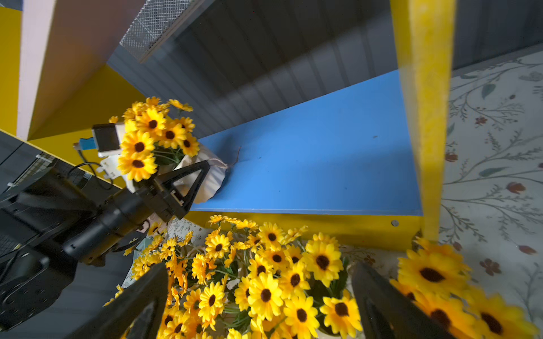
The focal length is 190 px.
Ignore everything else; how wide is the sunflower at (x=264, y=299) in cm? About 3.7 cm across.
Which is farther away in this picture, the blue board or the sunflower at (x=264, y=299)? The blue board is farther.
